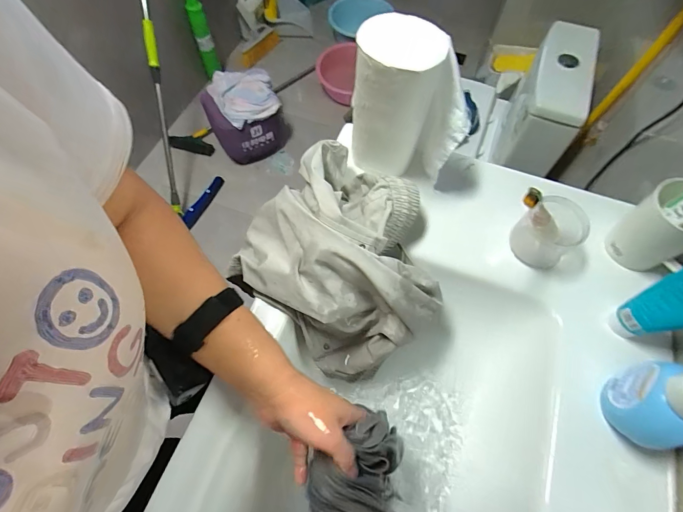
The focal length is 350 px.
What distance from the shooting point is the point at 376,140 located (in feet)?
1.654

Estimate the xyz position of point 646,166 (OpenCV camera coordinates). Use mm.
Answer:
(665, -196, 776)

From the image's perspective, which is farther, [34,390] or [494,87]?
[494,87]

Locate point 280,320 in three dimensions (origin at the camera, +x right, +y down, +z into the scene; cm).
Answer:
(-8.1, 8.6, 47.1)

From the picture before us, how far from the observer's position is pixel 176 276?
0.304 meters

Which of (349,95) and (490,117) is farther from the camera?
(349,95)

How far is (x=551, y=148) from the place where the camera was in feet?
3.159

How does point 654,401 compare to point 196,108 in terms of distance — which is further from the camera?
point 196,108

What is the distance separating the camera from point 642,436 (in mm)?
365

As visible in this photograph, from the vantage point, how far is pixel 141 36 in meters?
1.237

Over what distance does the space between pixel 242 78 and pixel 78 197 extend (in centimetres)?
156.1

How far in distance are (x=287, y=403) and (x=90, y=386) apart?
17.1cm

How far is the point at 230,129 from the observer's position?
1.459m

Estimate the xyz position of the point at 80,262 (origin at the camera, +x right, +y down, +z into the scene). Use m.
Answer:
(-0.138, 0.004, 0.188)

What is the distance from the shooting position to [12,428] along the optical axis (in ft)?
0.525

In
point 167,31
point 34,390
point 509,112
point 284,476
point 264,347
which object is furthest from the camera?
point 167,31

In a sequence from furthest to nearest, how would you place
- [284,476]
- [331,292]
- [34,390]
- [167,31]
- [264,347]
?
1. [167,31]
2. [284,476]
3. [331,292]
4. [264,347]
5. [34,390]

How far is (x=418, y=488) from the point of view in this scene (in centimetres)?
48.0

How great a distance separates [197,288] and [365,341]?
253 millimetres

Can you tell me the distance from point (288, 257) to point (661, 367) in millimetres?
423

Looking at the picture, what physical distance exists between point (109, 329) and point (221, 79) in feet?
5.210

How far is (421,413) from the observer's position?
512mm

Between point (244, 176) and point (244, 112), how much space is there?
275 millimetres
